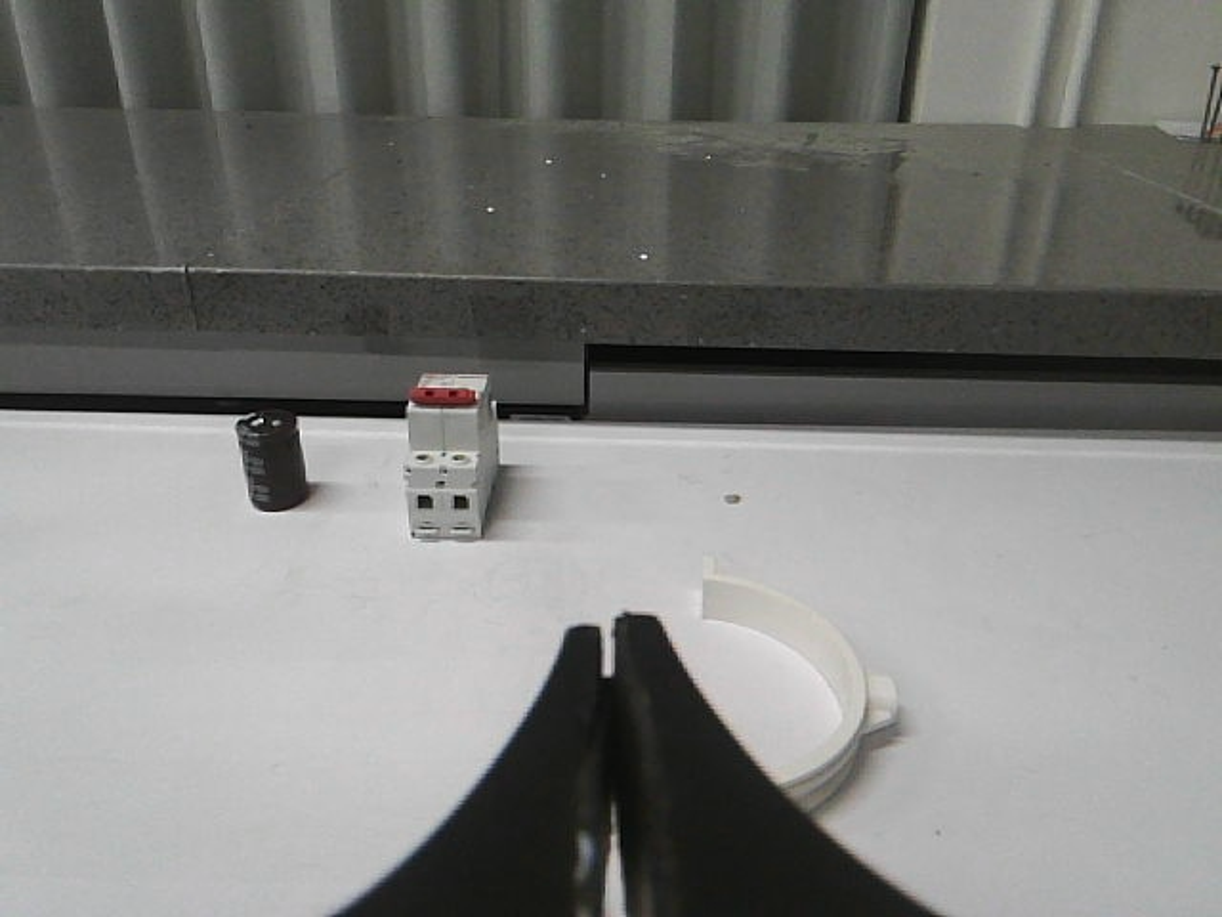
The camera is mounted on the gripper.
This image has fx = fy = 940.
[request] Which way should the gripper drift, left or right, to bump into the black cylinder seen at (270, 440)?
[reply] left
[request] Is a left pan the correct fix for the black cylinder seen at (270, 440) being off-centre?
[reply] yes
